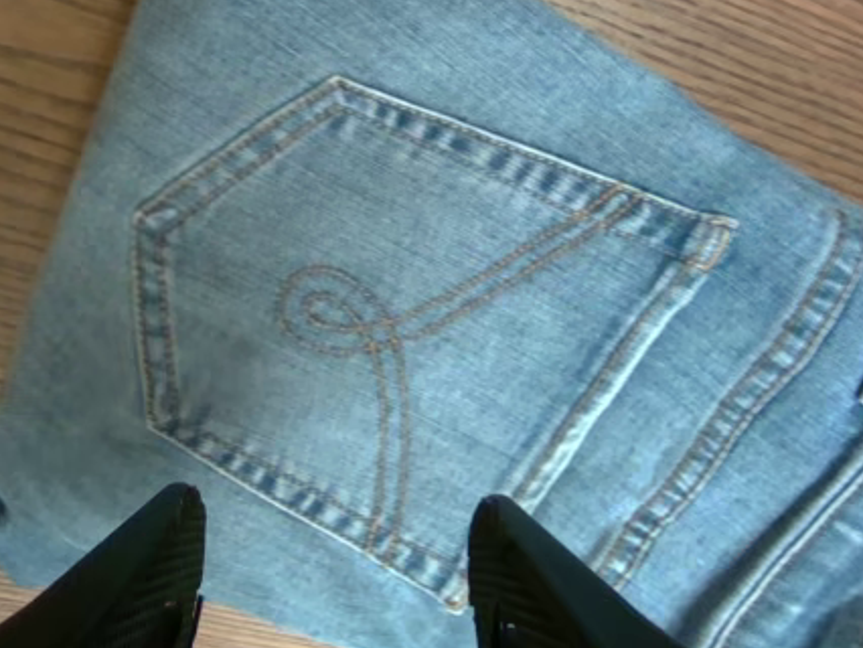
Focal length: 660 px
> Estimate the straight-line distance from the gripper tips to the jeans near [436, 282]. Answer in metres.
0.125 m.
